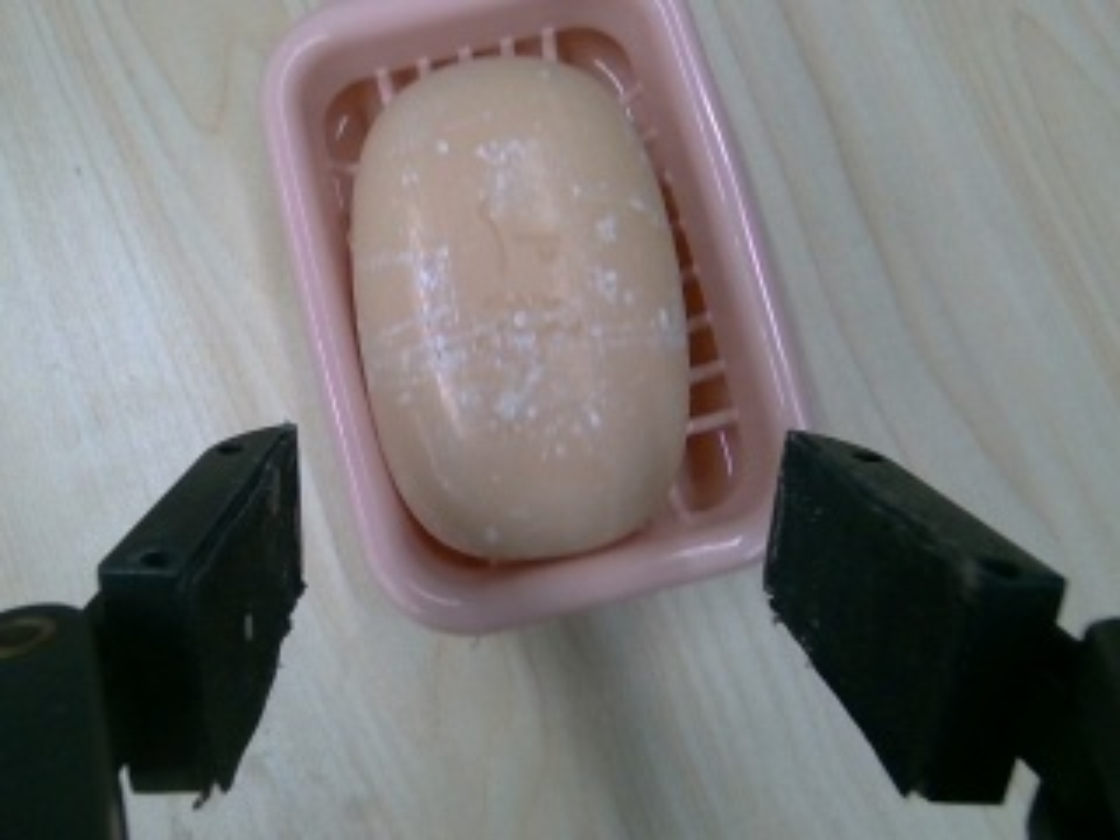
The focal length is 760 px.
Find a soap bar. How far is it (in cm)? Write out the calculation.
Position in the image: (509, 236)
Edge pixels: (483, 59), (554, 555)
Span in pixels = √((554 - 483)² + (555 - 59)²) = 501 px
Actual span ≈ 8.9 cm
Distance from the camera = focal length × actual span / span in pixels = 760 × 8.9 / 501 = 13.5 cm
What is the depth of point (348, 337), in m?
0.141
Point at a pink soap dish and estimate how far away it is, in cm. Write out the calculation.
Position in the image: (365, 43)
Edge pixels: (309, 343), (757, 231)
Span in pixels = √((757 - 309)² + (343 - 231)²) = 462 px
Actual span ≈ 8.6 cm
Distance from the camera = focal length × actual span / span in pixels = 760 × 8.6 / 462 = 14.1 cm
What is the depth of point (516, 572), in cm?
13.7
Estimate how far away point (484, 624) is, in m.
0.135
